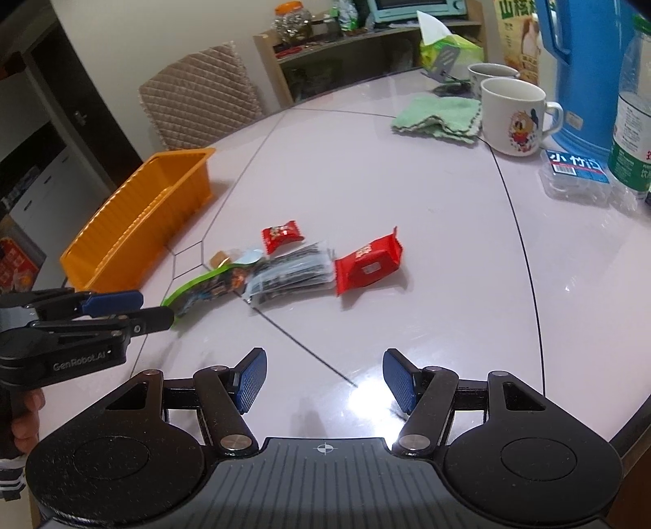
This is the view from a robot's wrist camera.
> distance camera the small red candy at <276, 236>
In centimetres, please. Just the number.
30.6
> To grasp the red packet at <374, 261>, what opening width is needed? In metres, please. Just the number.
0.031
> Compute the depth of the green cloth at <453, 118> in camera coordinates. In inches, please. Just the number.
13.6
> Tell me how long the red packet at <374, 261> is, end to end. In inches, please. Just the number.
2.4
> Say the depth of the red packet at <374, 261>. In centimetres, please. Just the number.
23.8
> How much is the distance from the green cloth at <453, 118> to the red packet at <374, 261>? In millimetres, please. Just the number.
269
